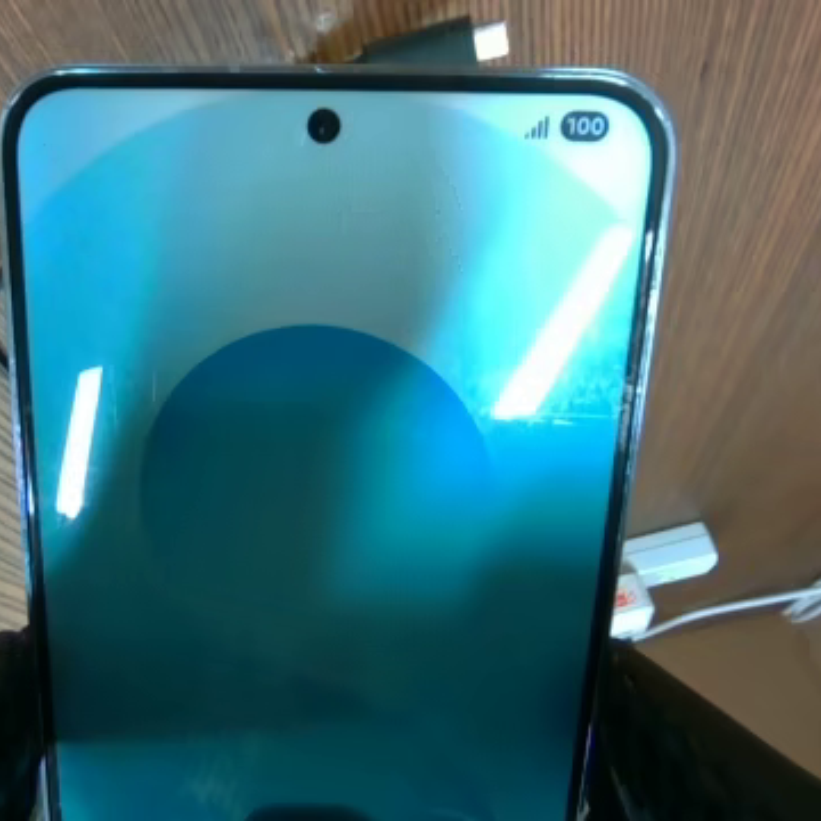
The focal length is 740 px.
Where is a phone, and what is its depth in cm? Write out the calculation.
Position in the image: (334, 252)
Edges: (17, 444), (635, 444)
Size in pixels = 635 - 17 = 618 px
Physical size ≈ 6.2 cm
Distance from the camera = focal length * physical size / size in pixels = 740 * 6.2 / 618 = 7.4 cm
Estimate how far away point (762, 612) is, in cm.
78.0
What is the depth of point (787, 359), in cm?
31.9
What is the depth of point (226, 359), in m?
0.07
